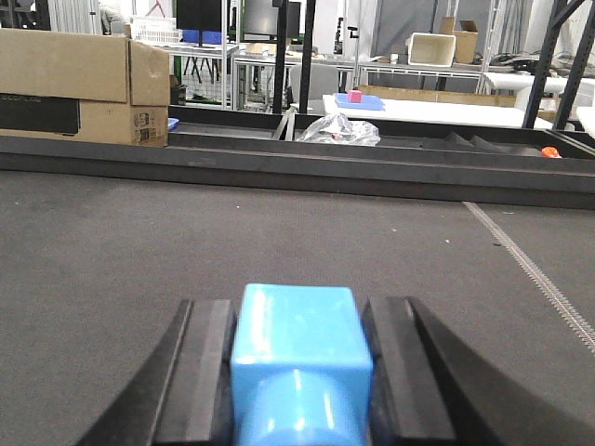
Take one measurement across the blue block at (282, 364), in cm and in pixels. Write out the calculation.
Actual span ~ 2.7 cm
Edge pixels: (231, 364), (372, 364)
Span in the image = 372 - 231 = 141 px
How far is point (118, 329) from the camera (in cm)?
54.9
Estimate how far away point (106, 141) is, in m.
0.999
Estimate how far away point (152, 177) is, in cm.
101.0
